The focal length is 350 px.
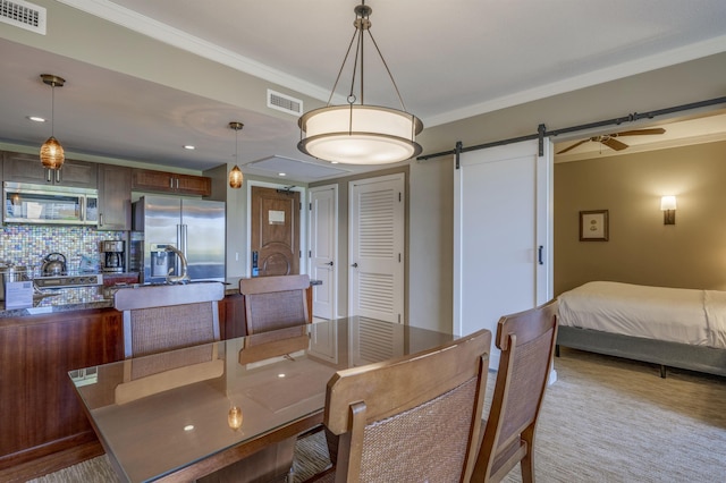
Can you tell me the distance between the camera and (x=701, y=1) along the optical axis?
2.01 m

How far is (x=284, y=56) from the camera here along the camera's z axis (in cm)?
260

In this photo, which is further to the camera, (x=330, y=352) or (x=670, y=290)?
(x=670, y=290)

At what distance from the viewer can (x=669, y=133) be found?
4.50 m

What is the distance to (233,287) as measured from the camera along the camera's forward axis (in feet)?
8.62

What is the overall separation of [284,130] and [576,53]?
241 centimetres

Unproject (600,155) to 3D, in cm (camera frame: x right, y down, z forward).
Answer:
(364, -131, 540)

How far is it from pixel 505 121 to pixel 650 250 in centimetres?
338

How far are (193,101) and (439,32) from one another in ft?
5.85

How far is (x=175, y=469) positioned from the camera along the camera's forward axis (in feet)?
2.62

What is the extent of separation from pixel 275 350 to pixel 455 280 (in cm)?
234

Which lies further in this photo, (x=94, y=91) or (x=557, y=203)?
(x=557, y=203)

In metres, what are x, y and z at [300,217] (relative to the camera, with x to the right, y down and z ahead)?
(-1.01, -0.39, 5.64)

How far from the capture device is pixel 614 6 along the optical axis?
2.07 metres

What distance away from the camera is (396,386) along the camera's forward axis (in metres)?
0.65

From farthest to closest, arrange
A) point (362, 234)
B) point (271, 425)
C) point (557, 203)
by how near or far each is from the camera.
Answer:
point (557, 203) > point (362, 234) > point (271, 425)

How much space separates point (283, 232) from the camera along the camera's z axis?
5426 millimetres

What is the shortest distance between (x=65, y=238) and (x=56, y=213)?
1.22ft

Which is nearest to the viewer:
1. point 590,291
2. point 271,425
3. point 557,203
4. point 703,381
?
point 271,425

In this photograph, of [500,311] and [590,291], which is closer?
[500,311]

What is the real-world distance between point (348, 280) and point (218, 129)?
264 cm

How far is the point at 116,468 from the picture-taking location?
2.62 ft

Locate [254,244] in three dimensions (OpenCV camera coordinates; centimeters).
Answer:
(-155, 4, 504)
